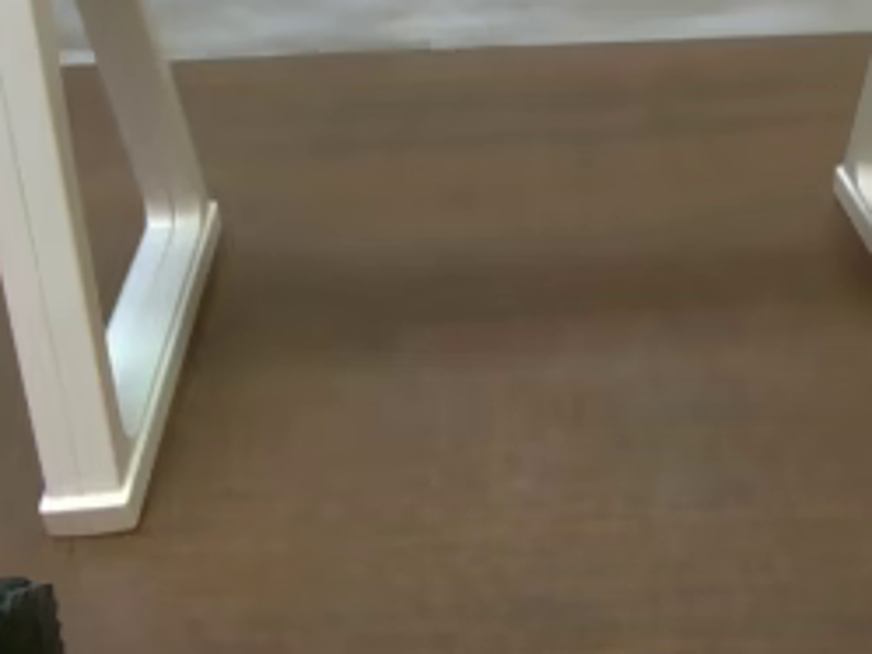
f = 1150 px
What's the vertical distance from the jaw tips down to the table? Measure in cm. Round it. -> 17 cm
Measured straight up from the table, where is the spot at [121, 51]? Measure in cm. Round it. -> 9 cm
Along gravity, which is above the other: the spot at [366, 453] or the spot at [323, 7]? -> the spot at [323, 7]
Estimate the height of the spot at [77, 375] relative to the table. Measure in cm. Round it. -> 5 cm
